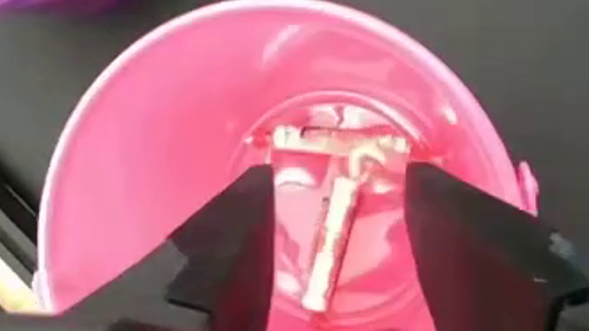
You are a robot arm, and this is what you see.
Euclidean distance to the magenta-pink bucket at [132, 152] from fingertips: 11 centimeters
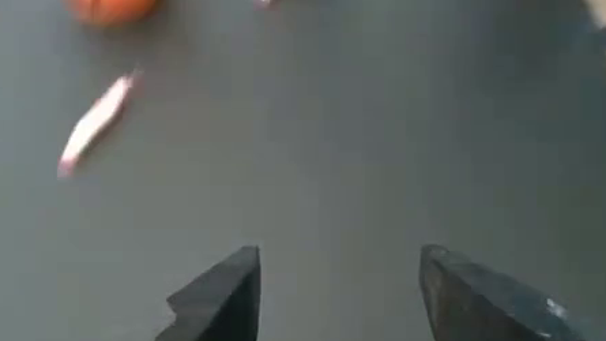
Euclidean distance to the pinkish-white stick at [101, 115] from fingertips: 34 centimeters
